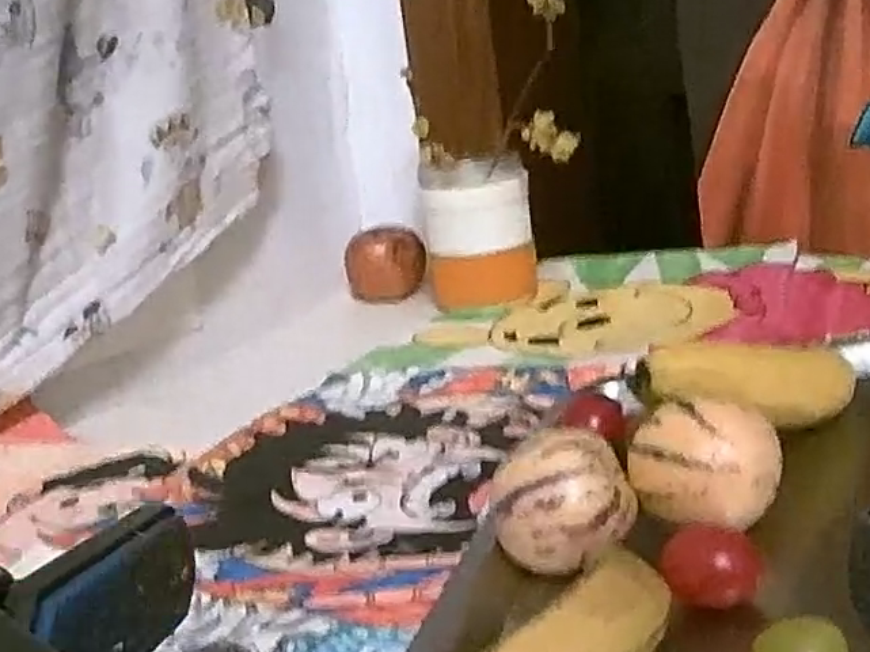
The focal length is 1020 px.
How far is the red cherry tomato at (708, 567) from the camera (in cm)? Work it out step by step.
Physical size ≈ 3.2 cm
Endpoints: (660, 567), (762, 567)
Apparent size = 762 − 660 = 102 px
Depth = focal length × physical size ÷ apparent size = 1020 × 3.2 ÷ 102 = 32.0 cm
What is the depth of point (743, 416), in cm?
34.6
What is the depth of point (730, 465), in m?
0.334
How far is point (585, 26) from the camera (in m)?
0.996
